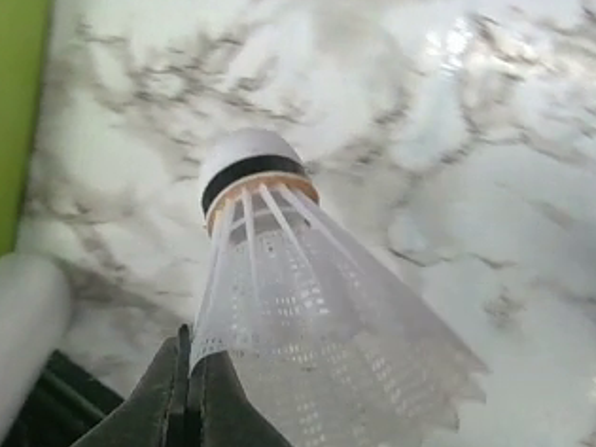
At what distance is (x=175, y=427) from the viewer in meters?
0.095

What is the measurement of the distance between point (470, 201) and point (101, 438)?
9.33 inches

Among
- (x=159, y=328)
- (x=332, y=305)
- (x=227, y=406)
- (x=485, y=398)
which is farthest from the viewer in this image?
(x=159, y=328)

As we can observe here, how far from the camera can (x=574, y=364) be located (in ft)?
0.921

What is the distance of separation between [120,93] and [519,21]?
0.245 metres

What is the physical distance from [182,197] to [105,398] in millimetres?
149

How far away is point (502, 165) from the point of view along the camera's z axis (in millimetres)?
297

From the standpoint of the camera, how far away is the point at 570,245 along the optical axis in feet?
0.923

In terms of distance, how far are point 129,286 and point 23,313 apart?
6.5 centimetres

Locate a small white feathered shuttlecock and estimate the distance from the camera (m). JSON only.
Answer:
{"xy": [307, 300], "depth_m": 0.142}

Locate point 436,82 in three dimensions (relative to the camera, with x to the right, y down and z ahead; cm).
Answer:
(5.6, -5.8, 31.4)

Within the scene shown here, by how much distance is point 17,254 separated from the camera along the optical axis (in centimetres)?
51.4

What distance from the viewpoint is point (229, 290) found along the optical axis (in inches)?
5.68

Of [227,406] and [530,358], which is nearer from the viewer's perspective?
[227,406]

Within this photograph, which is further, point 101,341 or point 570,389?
point 101,341

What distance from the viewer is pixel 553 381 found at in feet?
0.938

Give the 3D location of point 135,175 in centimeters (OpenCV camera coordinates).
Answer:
(-9.7, -2.9, 43.9)

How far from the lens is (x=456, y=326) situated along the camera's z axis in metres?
0.310
